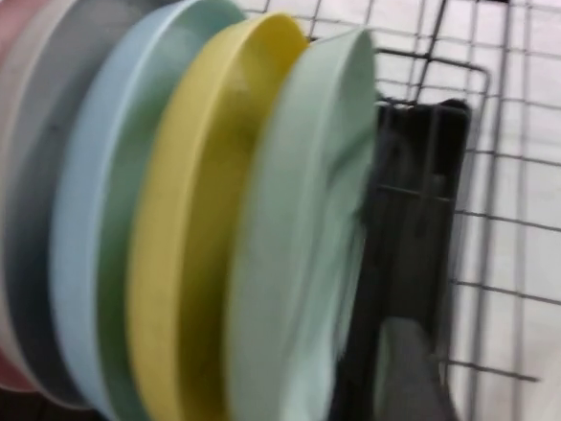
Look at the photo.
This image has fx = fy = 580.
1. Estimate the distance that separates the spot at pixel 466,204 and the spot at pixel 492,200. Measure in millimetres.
18 mm.
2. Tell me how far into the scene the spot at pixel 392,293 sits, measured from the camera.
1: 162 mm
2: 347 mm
2
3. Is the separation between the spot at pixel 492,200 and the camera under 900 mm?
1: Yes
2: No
1
